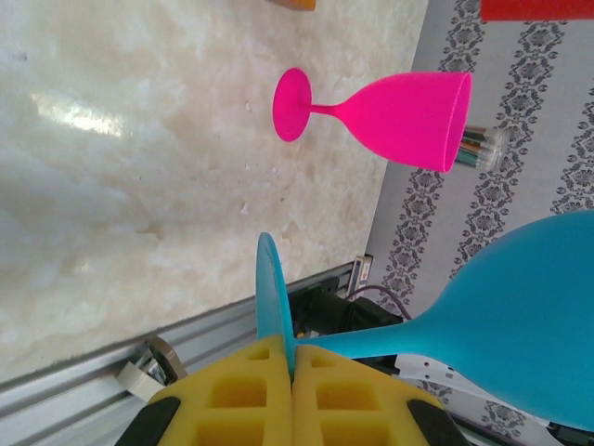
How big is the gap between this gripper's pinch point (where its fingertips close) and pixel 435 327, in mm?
56

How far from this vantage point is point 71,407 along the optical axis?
247mm

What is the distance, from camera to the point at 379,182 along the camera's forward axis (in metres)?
0.731

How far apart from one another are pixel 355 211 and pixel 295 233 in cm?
21.7

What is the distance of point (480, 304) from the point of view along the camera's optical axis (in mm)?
116

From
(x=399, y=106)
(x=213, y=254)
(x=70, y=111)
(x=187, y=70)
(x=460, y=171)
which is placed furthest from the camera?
(x=460, y=171)

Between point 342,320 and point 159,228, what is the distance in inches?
12.85

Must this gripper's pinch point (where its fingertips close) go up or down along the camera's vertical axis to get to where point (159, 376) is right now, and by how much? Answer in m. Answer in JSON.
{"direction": "down", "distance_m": 0.085}

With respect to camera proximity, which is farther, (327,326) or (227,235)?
(327,326)

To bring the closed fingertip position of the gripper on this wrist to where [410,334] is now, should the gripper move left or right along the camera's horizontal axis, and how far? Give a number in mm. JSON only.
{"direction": "right", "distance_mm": 40}

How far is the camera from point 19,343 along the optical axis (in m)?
0.206

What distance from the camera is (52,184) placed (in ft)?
0.654

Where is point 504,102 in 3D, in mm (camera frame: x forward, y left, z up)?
(707, -418, 241)

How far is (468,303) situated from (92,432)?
0.937 ft

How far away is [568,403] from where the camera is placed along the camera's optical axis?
107 mm

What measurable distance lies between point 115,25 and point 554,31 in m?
0.783

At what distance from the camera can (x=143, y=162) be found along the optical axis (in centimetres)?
24.6

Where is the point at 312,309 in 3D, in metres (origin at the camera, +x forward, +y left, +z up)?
(0.539, -0.032, -0.123)

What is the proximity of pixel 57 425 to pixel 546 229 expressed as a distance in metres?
0.301

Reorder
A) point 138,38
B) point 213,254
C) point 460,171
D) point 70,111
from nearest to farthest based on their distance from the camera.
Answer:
point 70,111
point 138,38
point 213,254
point 460,171

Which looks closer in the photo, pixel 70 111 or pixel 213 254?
pixel 70 111

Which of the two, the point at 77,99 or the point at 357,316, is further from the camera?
the point at 357,316

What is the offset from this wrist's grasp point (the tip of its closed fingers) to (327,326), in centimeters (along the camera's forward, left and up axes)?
(43.3, -5.2, -11.0)

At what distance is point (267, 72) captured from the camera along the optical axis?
0.335 metres

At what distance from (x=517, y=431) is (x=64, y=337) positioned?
0.807 meters

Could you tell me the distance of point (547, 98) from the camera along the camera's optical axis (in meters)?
0.673

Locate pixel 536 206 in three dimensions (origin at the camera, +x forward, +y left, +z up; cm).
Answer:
(68.7, -46.7, 3.7)
